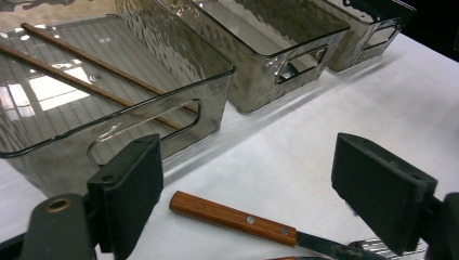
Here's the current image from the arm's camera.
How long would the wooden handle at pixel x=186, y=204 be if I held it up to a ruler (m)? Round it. Somewhere around 0.10 m.
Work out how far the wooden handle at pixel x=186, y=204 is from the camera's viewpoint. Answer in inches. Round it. 7 in.
